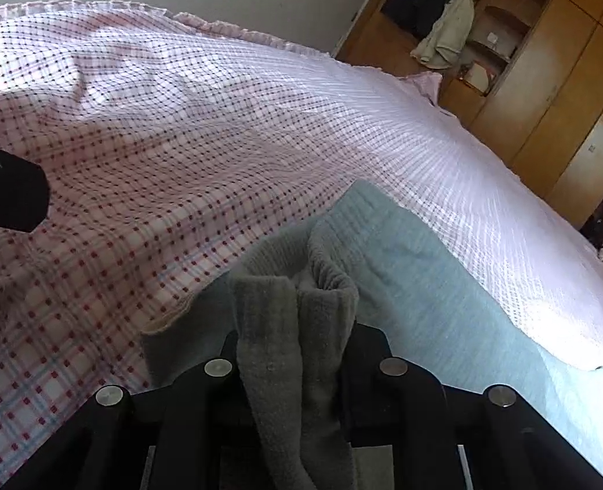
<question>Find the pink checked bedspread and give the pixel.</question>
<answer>(144, 142)</answer>
